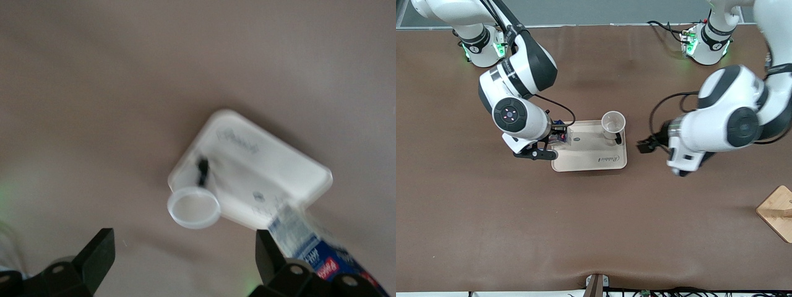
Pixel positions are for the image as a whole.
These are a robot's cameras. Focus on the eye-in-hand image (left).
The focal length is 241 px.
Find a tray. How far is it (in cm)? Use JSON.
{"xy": [273, 168], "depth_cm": 50.2}
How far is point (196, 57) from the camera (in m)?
0.388
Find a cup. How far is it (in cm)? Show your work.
Position in the image: (194, 208)
Endpoints: (185, 169), (198, 228)
Span in pixels = √((198 − 185)² + (228 − 169)²) = 60 px
Actual span ≈ 11.8 cm
Distance from the camera = focal length × actual span ÷ span in pixels = 241 × 11.8 ÷ 60 = 47.4 cm
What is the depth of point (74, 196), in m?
0.534
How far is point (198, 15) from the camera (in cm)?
35.7
